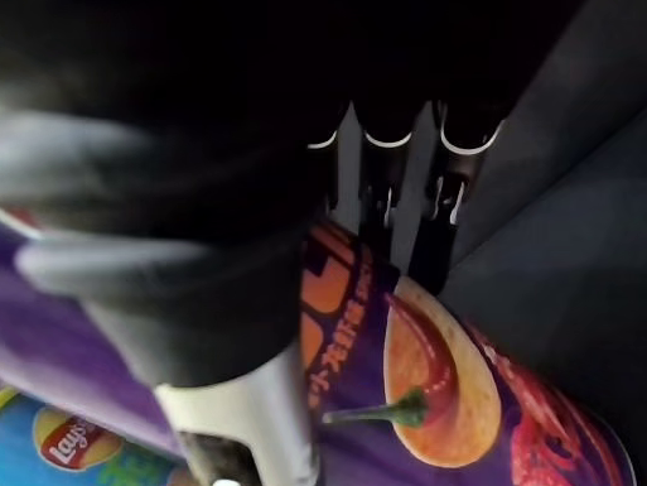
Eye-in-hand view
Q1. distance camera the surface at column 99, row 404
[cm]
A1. Estimated at 7.4 cm.

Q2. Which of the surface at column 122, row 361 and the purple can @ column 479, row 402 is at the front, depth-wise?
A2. The surface at column 122, row 361 is closest.

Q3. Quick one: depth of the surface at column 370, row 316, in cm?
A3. Roughly 8.6 cm from the viewpoint.

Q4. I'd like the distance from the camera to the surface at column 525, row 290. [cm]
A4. The depth is 20.3 cm.

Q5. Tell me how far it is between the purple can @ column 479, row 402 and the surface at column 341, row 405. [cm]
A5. Estimated: 3.8 cm.

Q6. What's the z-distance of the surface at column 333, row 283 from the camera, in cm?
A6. It's roughly 8.4 cm from the lens.

